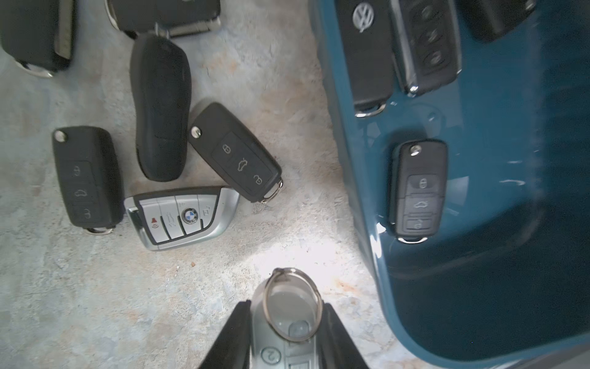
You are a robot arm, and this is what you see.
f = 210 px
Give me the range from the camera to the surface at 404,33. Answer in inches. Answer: 4.7 inches
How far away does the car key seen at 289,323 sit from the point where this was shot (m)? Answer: 0.078 metres
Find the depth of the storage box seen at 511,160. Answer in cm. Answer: 14.9 centimetres
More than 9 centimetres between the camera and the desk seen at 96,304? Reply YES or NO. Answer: YES
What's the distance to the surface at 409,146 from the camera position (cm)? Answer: 13.2 centimetres
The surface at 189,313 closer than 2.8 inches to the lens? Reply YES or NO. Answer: NO
